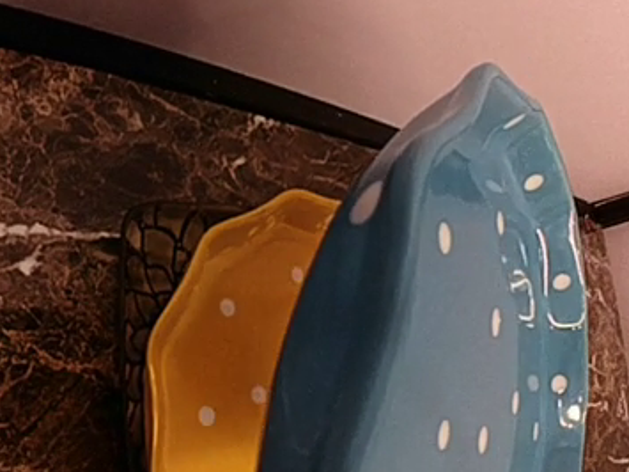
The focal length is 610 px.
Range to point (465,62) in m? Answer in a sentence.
The photo places point (465,62) at a depth of 0.376m.
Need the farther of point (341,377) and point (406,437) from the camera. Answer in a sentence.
Given point (341,377) and point (406,437), the farther one from the lens is point (406,437).
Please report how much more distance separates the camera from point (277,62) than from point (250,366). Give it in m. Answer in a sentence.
Compared with point (250,366), point (277,62) is farther from the lens by 0.094m.
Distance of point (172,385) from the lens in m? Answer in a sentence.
From where the picture was taken, point (172,385) is about 0.218m away.
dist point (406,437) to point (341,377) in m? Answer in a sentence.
The direct distance between point (406,437) and point (341,377) works out to 0.054m.
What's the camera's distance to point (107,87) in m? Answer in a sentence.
By my estimate, point (107,87) is 0.266m from the camera.
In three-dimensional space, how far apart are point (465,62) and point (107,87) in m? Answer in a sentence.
Taking depth into account, point (465,62) and point (107,87) are 0.228m apart.
